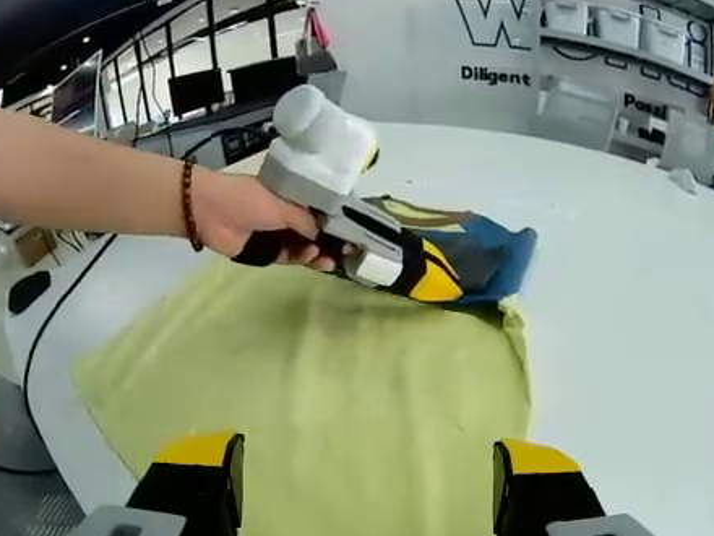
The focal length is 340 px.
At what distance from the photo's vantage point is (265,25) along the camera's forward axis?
3.13 metres

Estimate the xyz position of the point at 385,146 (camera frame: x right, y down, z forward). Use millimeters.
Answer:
(67, -291, 786)

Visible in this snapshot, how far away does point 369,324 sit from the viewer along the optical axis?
27.2 cm

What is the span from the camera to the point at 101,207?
186 millimetres

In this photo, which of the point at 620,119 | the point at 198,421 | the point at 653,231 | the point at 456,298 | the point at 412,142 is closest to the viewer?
the point at 198,421

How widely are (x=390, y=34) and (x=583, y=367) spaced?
2.77 meters

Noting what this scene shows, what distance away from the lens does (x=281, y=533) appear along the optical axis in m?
0.14

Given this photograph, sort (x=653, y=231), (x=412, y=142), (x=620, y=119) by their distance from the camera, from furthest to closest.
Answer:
(x=620, y=119)
(x=412, y=142)
(x=653, y=231)

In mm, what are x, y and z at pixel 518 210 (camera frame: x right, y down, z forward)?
(225, -83, 438)

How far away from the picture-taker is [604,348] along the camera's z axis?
219mm

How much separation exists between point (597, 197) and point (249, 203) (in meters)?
0.57

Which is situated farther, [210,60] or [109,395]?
[210,60]

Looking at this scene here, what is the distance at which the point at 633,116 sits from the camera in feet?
5.55

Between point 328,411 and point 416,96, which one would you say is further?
point 416,96

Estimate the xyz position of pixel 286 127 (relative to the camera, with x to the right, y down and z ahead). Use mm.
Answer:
(-44, -88, 199)

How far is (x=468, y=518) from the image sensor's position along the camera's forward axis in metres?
0.14

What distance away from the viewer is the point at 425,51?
2.23m

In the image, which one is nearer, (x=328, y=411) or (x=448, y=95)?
(x=328, y=411)

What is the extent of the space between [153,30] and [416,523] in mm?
6134

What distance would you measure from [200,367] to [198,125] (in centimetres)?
228.5

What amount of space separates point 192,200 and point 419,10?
272.6 centimetres

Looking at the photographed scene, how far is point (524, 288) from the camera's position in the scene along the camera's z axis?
11.60 inches

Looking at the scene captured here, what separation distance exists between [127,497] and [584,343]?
1.155ft
